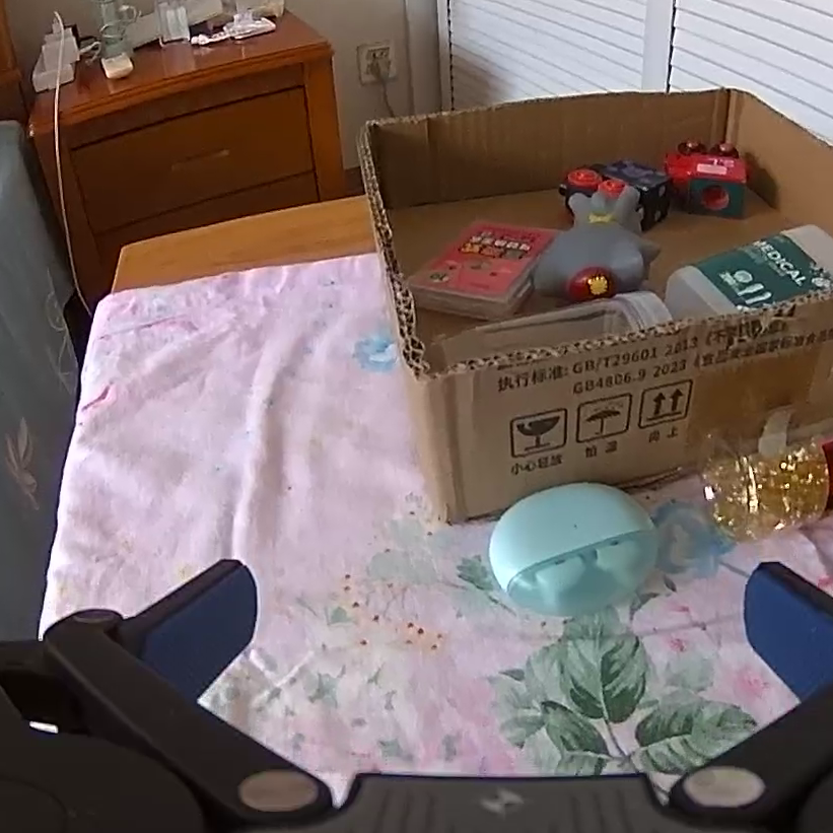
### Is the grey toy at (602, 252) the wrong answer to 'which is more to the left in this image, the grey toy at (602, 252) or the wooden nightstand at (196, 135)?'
yes

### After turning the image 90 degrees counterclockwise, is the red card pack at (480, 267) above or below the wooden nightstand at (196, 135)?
above

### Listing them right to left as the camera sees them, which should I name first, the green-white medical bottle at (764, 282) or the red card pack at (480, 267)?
the green-white medical bottle

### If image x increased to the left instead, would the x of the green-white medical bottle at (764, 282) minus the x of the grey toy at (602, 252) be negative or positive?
negative

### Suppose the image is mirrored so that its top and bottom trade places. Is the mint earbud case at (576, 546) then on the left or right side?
right

